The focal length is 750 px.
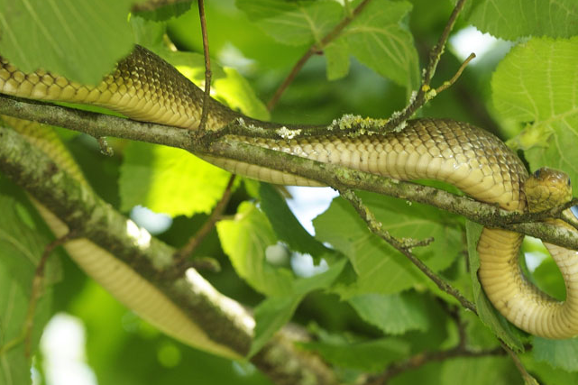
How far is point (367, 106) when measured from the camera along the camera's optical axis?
417 centimetres

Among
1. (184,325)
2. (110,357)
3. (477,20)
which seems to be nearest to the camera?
(477,20)

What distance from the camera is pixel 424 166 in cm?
246

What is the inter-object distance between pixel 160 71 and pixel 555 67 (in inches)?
48.6

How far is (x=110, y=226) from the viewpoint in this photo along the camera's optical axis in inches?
114

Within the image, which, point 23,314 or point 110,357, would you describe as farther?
point 110,357

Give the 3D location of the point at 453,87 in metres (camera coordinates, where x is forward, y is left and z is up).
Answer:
(4.59, -1.00, 0.63)

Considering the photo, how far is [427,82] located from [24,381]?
78.1 inches

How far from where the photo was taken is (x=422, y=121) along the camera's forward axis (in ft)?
8.76

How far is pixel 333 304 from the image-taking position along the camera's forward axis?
413 centimetres

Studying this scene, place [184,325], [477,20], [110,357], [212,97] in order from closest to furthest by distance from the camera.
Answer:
[477,20]
[212,97]
[184,325]
[110,357]

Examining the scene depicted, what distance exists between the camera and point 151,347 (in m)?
4.22

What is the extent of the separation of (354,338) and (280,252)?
2.44 ft

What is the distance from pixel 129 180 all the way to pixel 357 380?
1.56 meters

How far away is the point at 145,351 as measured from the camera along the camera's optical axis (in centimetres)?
420

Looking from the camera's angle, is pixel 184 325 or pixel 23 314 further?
pixel 184 325

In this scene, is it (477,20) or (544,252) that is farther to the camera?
(544,252)

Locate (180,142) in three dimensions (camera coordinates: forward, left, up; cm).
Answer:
(190, 27, 13)

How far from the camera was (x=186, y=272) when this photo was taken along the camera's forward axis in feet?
10.2

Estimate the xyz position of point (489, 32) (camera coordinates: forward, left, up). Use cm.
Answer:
(229, -60, 48)

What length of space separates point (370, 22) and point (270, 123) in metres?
0.48

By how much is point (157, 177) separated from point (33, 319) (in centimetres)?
74

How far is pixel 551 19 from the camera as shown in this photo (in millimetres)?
2201
